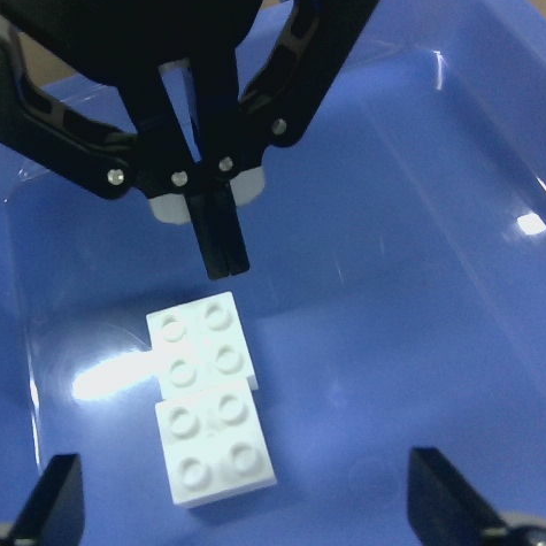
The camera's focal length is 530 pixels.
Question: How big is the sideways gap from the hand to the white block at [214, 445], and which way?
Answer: left by 0.8 centimeters

